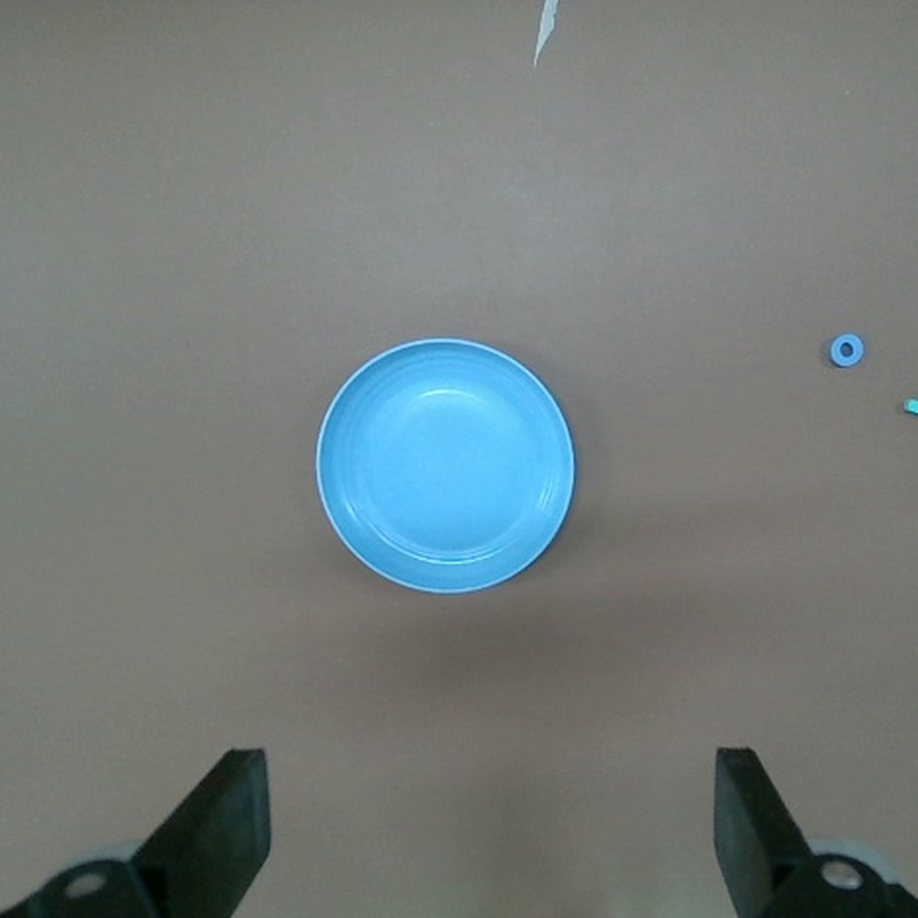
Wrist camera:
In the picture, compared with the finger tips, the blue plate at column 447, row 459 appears higher.
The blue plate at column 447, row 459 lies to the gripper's left.
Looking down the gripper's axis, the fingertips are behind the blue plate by 43.8 cm.
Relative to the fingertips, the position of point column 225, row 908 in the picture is lower.
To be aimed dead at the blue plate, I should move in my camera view up.
